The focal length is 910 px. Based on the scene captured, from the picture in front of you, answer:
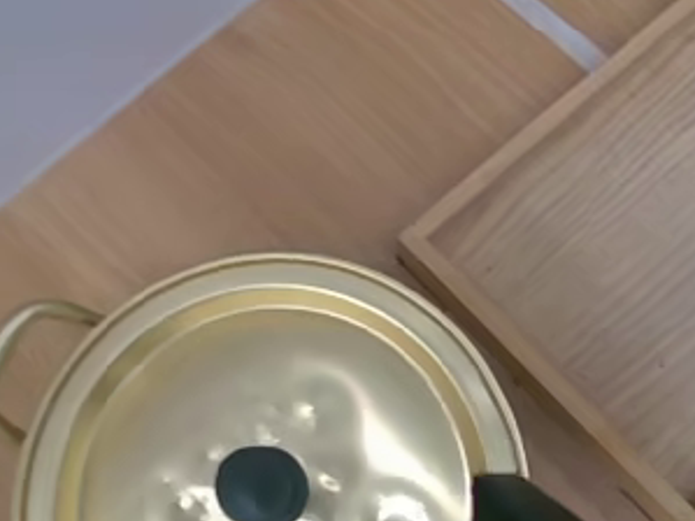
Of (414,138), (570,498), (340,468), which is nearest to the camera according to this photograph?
(340,468)

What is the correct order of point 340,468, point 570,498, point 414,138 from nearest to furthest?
point 340,468 → point 570,498 → point 414,138

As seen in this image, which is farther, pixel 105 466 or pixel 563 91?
pixel 563 91

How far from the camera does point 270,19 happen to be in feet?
1.459

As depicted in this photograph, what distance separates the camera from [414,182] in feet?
1.339

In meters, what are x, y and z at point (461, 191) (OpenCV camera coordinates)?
(0.047, -0.028, 0.379)

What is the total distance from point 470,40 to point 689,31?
0.097 meters

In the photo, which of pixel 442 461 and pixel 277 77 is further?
pixel 277 77

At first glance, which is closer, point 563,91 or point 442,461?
point 442,461

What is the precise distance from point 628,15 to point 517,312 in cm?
15.8

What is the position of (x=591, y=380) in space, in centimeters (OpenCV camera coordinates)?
(9.7, 4.8, 36.3)

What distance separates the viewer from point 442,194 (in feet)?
1.329

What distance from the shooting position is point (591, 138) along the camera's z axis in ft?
1.305

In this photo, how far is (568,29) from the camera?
428 millimetres

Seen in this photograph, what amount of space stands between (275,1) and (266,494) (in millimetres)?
268

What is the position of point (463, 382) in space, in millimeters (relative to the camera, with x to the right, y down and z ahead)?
(38, 41, 303)

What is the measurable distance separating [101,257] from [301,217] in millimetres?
93

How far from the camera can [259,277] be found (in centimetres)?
32.0

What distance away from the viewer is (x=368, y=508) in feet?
0.948

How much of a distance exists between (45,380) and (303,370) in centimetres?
14.4

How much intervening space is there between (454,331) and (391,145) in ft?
0.439

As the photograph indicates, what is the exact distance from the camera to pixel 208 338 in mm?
319

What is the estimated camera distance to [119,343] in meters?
0.316
